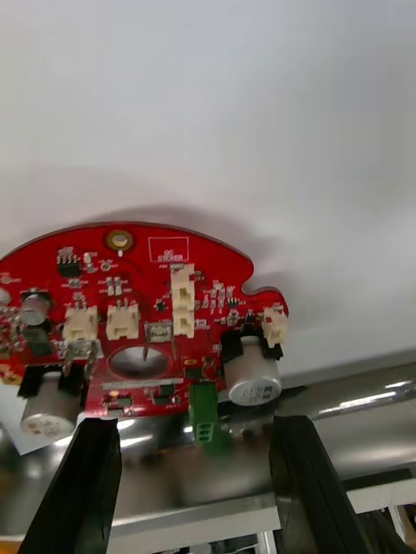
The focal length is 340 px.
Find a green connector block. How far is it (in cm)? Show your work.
Location: (203, 401)
Edges: (203, 383), (203, 443)
Apparent span = 443 − 383 = 60 px
True span ≈ 2.2 cm
Depth = focal length × true span / apparent span = 340 × 2.2 / 60 = 12.5 cm
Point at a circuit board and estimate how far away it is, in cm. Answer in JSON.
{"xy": [178, 303], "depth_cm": 8.5}
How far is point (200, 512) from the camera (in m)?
0.121
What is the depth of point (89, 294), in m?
0.089
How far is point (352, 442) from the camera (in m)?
0.123
